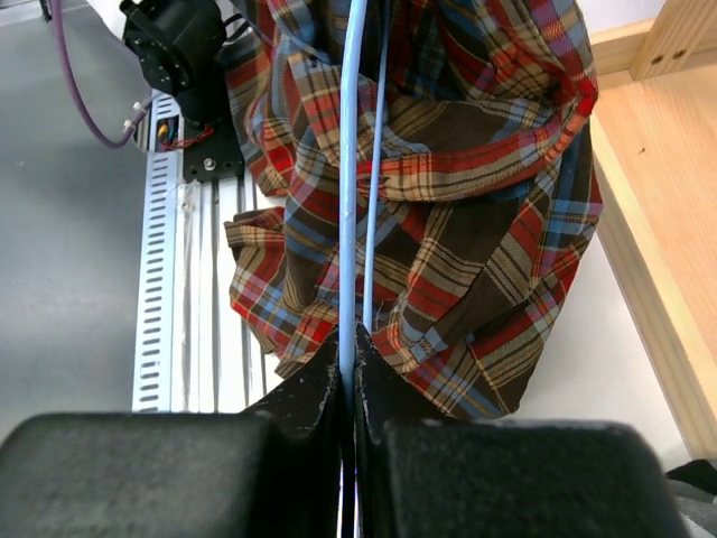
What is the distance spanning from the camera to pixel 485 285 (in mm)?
248

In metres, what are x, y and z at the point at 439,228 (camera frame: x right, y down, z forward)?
(0.046, -0.025, 0.248)

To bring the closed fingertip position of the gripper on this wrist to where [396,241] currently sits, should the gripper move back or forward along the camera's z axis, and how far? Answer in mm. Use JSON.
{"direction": "forward", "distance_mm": 128}

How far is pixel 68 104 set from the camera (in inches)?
22.52

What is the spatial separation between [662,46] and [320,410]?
0.52 m

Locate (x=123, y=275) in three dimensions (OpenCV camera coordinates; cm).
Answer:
(-24.9, 0.3, 46.3)

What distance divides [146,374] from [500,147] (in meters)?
0.37

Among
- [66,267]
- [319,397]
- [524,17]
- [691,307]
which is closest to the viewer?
[319,397]

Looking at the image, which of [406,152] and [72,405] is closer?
[406,152]

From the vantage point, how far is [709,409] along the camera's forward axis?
300 mm

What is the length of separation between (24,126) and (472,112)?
1.994ft

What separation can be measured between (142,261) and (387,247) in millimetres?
308

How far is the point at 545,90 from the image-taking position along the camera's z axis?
0.712 ft

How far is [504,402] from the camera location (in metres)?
0.29

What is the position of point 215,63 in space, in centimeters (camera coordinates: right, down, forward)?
(-15.2, -22.3, 46.4)

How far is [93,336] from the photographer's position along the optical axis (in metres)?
0.44

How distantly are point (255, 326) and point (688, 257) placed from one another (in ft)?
1.27

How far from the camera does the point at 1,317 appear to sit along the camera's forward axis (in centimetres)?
46.3

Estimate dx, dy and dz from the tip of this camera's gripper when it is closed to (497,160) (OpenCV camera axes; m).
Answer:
(0.075, -0.077, 0.074)

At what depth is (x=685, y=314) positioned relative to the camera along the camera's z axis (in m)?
0.32

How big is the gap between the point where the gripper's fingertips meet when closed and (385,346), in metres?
0.13

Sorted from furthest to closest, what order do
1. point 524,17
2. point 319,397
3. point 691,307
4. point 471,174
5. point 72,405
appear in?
point 72,405, point 691,307, point 471,174, point 524,17, point 319,397

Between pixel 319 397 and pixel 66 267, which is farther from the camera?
pixel 66 267

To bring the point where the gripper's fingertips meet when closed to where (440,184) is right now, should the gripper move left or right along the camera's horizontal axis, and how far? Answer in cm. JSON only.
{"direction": "right", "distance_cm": 4.6}

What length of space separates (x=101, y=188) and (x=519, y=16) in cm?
49.4

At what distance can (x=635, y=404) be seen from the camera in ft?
1.15

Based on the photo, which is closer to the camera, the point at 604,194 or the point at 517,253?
the point at 517,253
